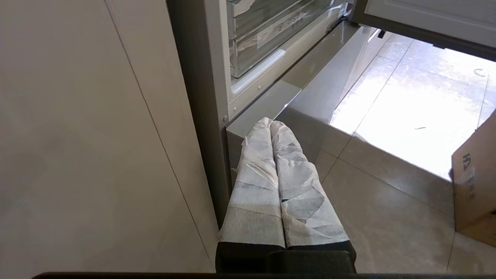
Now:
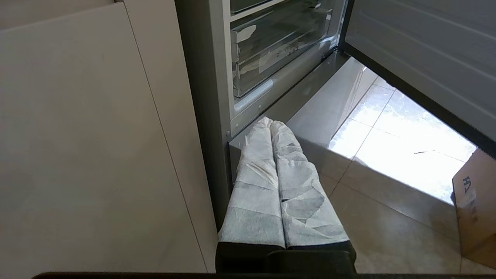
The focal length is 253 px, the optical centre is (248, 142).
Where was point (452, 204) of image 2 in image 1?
[449, 180]
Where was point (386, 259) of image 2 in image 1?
[382, 234]
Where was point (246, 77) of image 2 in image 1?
[244, 54]
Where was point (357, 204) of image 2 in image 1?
[355, 180]
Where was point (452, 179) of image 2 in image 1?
[452, 155]
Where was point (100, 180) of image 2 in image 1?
[86, 175]
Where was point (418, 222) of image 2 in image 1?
[415, 198]
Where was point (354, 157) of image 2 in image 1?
[354, 133]
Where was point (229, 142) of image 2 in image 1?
[226, 128]
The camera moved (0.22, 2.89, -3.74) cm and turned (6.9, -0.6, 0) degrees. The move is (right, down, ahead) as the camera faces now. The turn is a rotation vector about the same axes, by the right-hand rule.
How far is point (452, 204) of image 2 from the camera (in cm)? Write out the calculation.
Match in image 1: (449, 180)
Lens distortion: small
Corrected for the turn = (449, 180) rotated by (-6.9, 0.6, 0) degrees = (459, 212)
Disparity in y = 212 − 204 = 8 px, too small to triangulate
Estimated depth ≈ 118.4 cm
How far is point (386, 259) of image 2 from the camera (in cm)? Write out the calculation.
Match in image 1: (382, 234)
Lens distortion: small
Corrected for the turn = (382, 234) rotated by (-6.9, 0.6, 0) degrees = (393, 271)
Disparity in y = 271 − 259 = 12 px
Pixels from centre = 271 − 142 = 129 px
Depth = (focal length × move down − pixels from centre × move ahead) ÷ disparity = (253 × 2.89 − 129 × (-3.74)) ÷ 12 = (731.17 − (-482.46)) ÷ 12 = 1213.63 ÷ 12 = 101.1 cm
